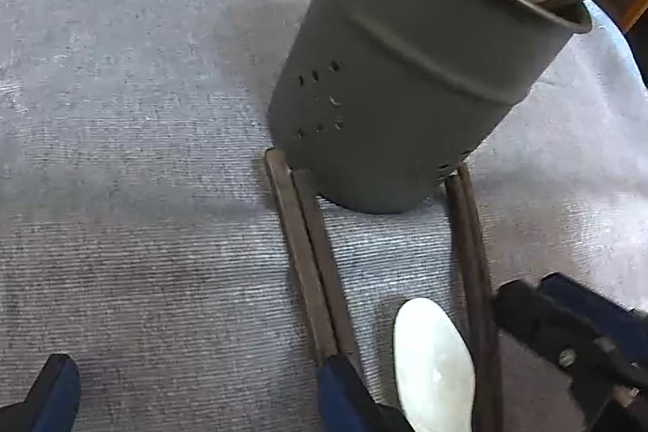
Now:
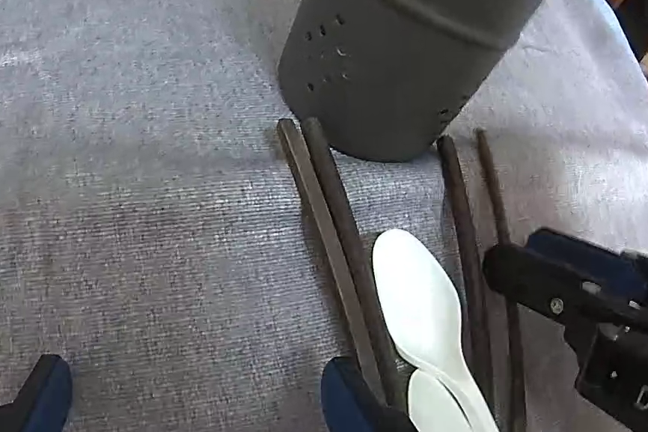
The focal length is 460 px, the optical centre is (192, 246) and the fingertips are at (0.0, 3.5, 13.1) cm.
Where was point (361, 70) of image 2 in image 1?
[355, 120]
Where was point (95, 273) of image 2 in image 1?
[60, 326]
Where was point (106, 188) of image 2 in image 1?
[73, 238]
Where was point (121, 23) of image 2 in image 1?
[105, 51]
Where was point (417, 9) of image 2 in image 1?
[417, 60]
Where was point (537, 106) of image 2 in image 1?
[543, 146]
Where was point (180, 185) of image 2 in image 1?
[151, 238]
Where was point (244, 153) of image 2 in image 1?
[224, 201]
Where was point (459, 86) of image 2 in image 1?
[460, 141]
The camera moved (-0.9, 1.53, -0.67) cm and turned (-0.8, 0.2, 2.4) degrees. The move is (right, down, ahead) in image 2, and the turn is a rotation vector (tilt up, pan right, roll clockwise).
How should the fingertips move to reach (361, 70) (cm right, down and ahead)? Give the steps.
Match in image 1: (355, 120)
Lens distortion: too large to triangulate
Depth ≈ 14.5 cm
Right of the camera ≈ 5.9 cm
Down from the camera ≈ -6.2 cm
Offset = (right, down, depth) - fingertips = (5.9, -6.2, 14.5) - (0.0, 3.5, 13.1) = (5.9, -9.7, 1.4) cm
Between the fingers? no
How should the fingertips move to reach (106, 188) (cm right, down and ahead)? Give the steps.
Match in image 1: (73, 238)
Lens distortion: small
With the camera's turn undone = (73, 238) rotated by (0.8, -0.2, -2.4) degrees = (71, 237)
Parallax in y = 237 - 188 = 49 px
Pixels from centre = 237 - 246 = -9 px
Depth = (focal length × move down - pixels from centre × move ahead) / parallax = (460 × 1.53 - (-9) × (-0.67)) / 49 = (703.8 - 6.03) / 49 = 697.77 / 49 = 14.2 cm
Right of the camera = (x - centre x) × depth / focal length = (106 - 192) × 14.2 / 460 = -2.7 cm
Down from the camera = (y - centre y) × depth / focal length = (188 - 246) × 14.2 / 460 = -1.8 cm
Offset = (right, down, depth) - fingertips = (-2.7, -1.8, 14.2) - (0.0, 3.5, 13.1) = (-2.7, -5.3, 1.1) cm
Between the fingers? no
